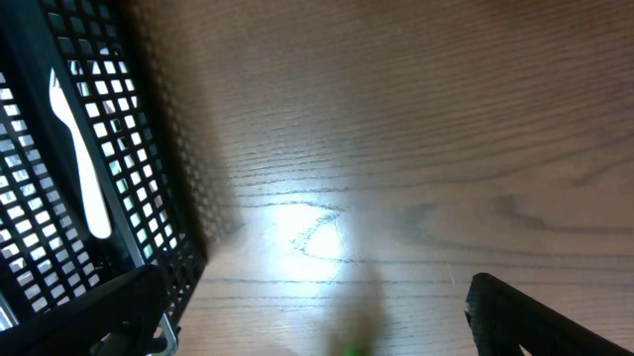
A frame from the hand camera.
how far is the black basket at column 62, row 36 off the gripper centerline, left or right? A rough figure will do.
Left 139 mm
how far is the white fork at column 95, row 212 off the gripper centerline, left or right? A rough figure will do.
Left 197 mm
vertical distance from gripper axis to the black basket (tool frame)? A rough figure will do.
Up 69 mm
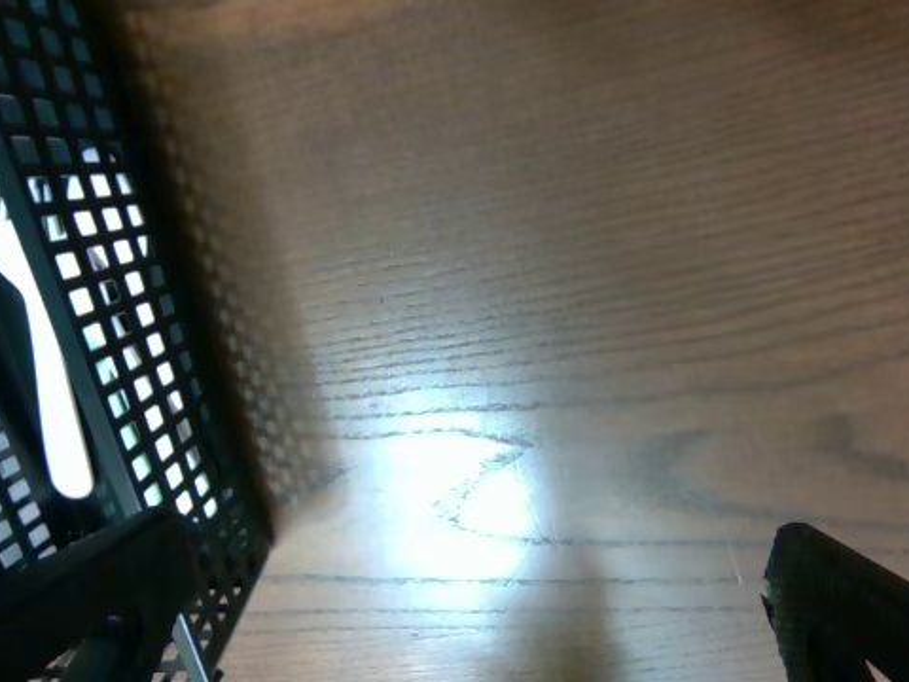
how far is the white fork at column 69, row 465 off the gripper centerline, left or right? A rough figure will do.
Left 196 mm
how far is the black basket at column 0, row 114 off the gripper centerline, left or right? A rough figure will do.
Left 138 mm
vertical distance from gripper axis to the black basket (tool frame)? A rough figure will do.
Up 57 mm
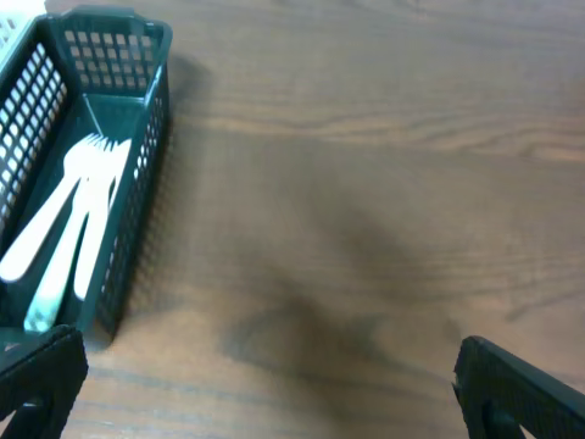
how far is the white utensil at column 20, row 255 off the gripper centerline, left or right? A rough figure will do.
Left 198 mm
how far is the basket at column 79, row 85 off the gripper centerline, left or right? A rough figure will do.
Left 197 mm
vertical distance from gripper axis to the basket at column 79, row 85 (tool frame)? A rough figure will do.
Up 26 mm
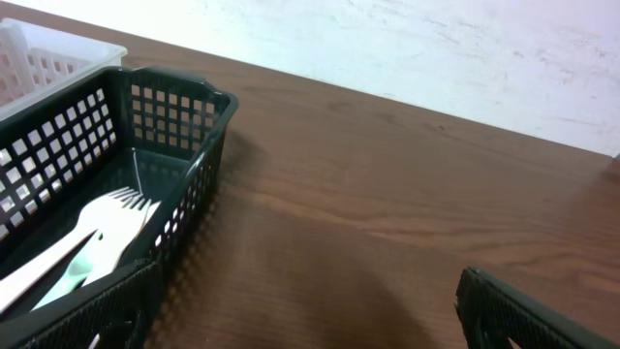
how far is the black basket at column 128, row 130 off the gripper centerline, left or right? A rough figure will do.
Left 180 mm
how far is the white utensil at column 26, row 275 off the gripper centerline, left or right? A rough figure will do.
Left 183 mm
